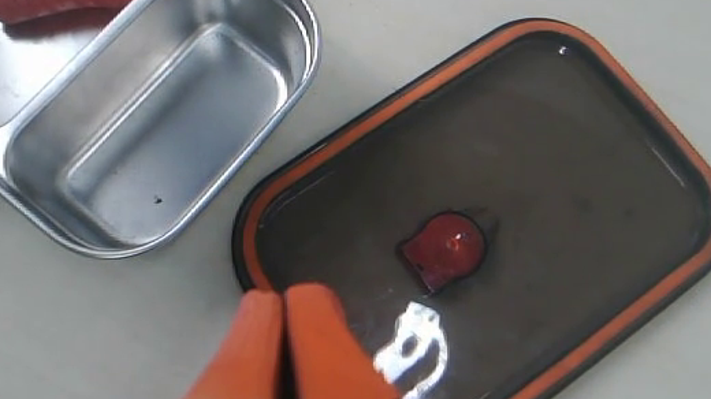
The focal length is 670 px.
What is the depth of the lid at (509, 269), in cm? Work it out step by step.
Physical size ≈ 16.0 cm
Endpoints: (378, 103), (586, 366)
Size in pixels = √((586 - 378)² + (366 - 103)²) = 335 px
Distance from the camera = focal length × physical size / size in pixels = 670 × 16.0 / 335 = 32.0 cm
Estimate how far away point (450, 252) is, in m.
0.331
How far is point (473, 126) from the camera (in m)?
0.358
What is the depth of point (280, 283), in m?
0.333
